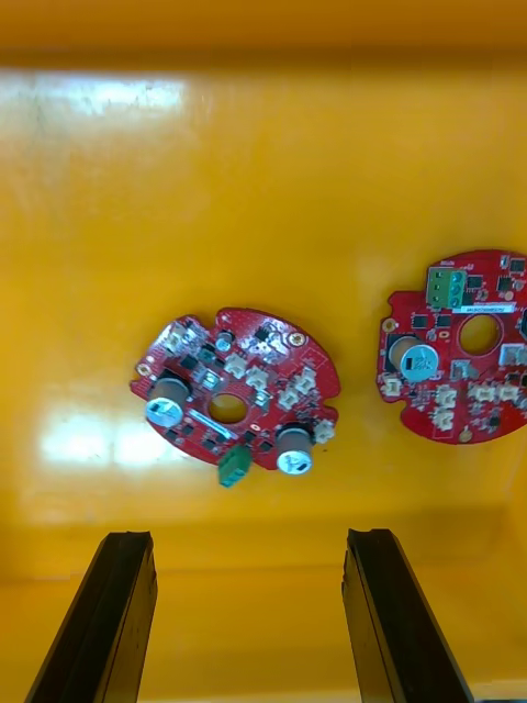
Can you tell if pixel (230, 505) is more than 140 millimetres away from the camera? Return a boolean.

True

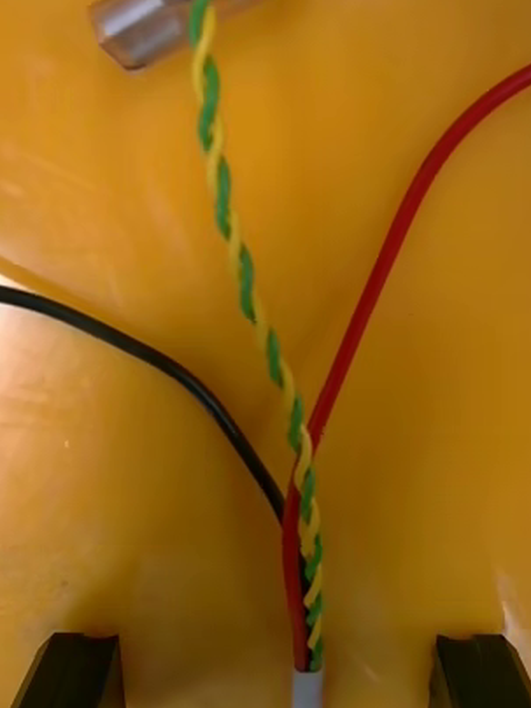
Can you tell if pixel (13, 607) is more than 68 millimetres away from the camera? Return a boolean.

True

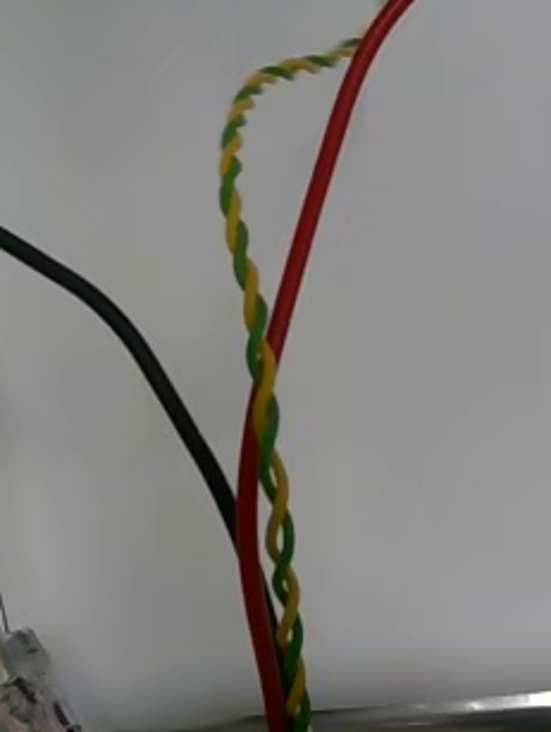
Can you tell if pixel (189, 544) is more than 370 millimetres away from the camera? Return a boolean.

False

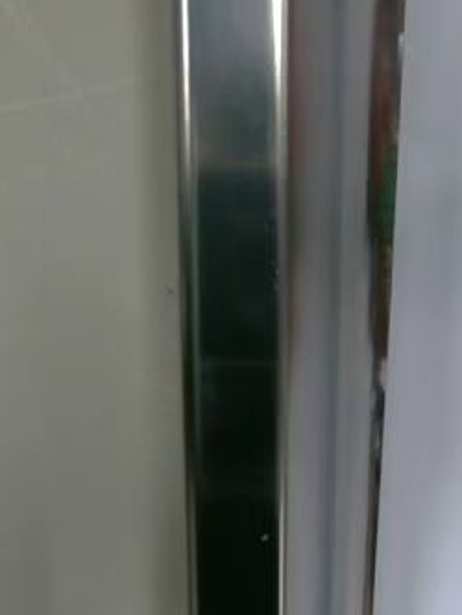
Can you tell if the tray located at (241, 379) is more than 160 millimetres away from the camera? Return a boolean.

False

